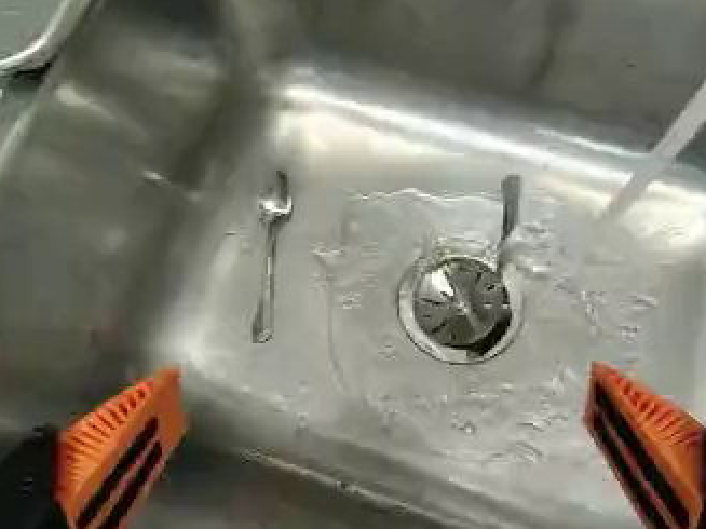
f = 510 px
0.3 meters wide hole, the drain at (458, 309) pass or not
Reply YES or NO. YES
